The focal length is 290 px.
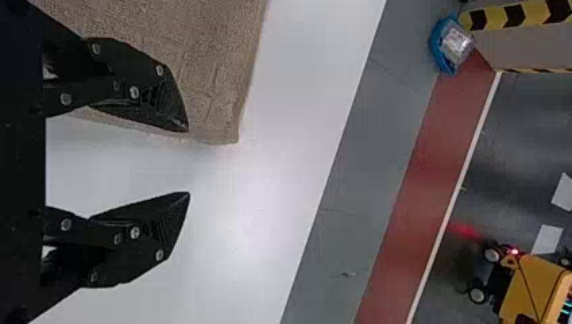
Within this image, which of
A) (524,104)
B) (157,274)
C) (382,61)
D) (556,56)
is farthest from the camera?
(524,104)

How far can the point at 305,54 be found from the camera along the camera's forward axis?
29.8 cm

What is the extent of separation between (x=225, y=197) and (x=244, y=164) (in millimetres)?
38

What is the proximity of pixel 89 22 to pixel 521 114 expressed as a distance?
3.874 metres

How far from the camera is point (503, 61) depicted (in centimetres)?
214.1

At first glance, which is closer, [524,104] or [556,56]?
[556,56]

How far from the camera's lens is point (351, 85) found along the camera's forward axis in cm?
34.5

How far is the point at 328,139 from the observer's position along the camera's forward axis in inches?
13.60

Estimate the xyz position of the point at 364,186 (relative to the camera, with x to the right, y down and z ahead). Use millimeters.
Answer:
(442, 156, 1738)

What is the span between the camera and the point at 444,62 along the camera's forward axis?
1791 mm

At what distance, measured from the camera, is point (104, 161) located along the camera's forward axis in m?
0.219

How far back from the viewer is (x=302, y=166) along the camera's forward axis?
332 millimetres

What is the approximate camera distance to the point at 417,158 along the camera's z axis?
2022 millimetres

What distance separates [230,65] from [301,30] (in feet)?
0.280

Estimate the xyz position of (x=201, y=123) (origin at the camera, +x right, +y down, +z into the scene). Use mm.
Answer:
(-76, -32, 252)

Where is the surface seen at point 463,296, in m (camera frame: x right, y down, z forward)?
(2.042, 1.600, 3.424)

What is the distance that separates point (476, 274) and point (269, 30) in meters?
4.261

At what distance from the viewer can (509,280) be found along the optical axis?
10.618 feet

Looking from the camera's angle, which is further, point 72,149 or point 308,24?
point 308,24

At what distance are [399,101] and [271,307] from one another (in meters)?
1.623

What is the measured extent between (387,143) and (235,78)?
1636 mm

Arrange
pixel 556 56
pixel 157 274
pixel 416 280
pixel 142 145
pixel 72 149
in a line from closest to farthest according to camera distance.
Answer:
pixel 72 149 < pixel 142 145 < pixel 157 274 < pixel 556 56 < pixel 416 280

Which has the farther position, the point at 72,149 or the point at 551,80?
the point at 551,80
